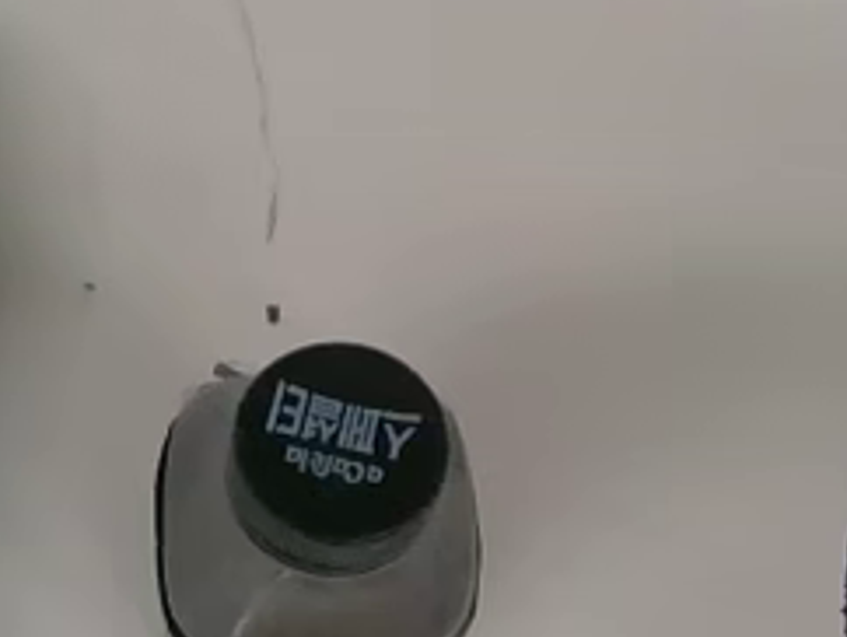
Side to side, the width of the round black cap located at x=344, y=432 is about 37 mm.
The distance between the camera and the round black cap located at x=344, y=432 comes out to 242 mm.
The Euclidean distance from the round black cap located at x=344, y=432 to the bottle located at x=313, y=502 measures 14 mm.
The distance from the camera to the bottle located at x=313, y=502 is 236 mm.
